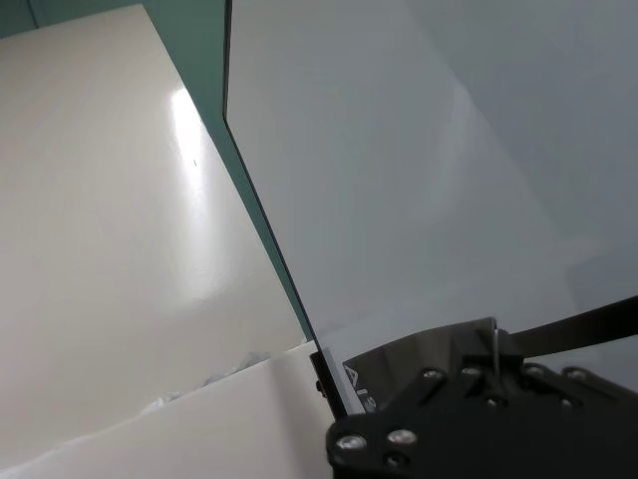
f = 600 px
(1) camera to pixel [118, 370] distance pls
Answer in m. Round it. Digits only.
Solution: 1.18
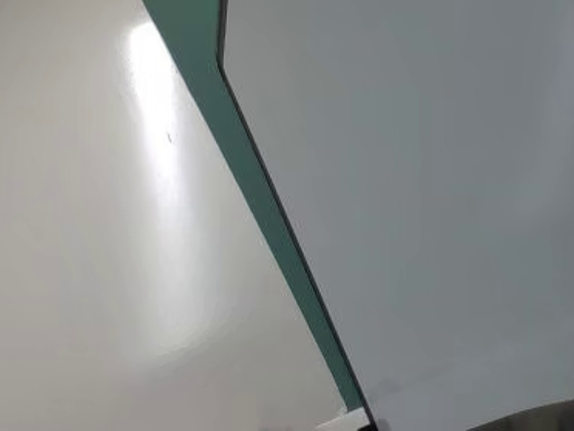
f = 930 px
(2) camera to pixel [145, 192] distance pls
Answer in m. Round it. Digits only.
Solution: 1.42
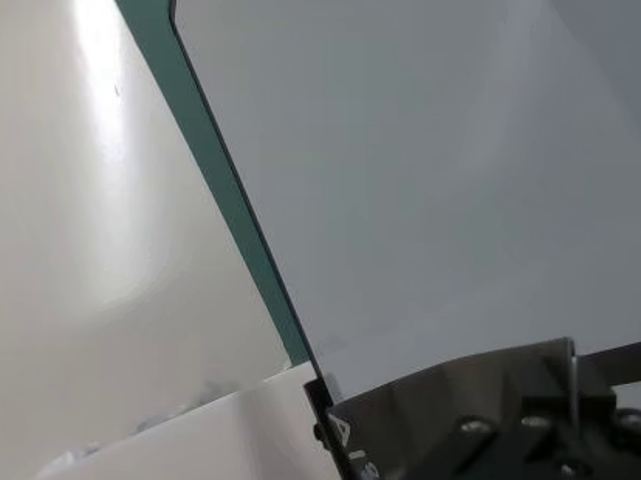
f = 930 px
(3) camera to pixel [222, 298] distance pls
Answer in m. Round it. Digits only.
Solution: 1.29
